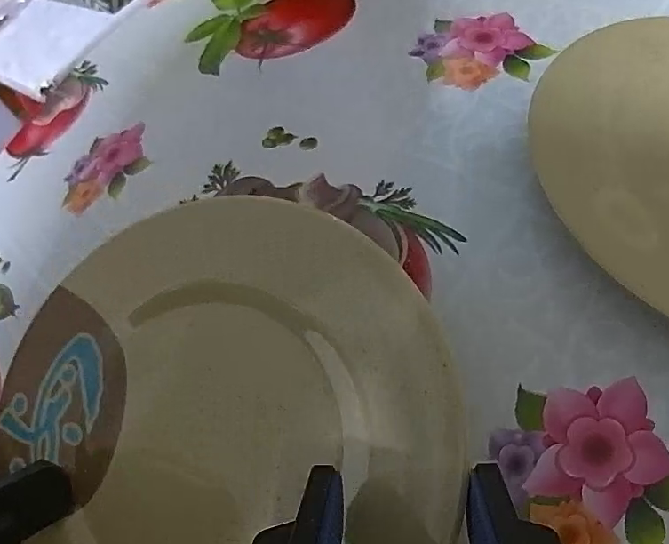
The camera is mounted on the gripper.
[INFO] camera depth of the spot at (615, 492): 11.8 centimetres
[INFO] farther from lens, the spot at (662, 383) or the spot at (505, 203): the spot at (505, 203)
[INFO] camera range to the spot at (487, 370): 14.6 centimetres
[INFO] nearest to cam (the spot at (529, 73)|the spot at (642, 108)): the spot at (642, 108)
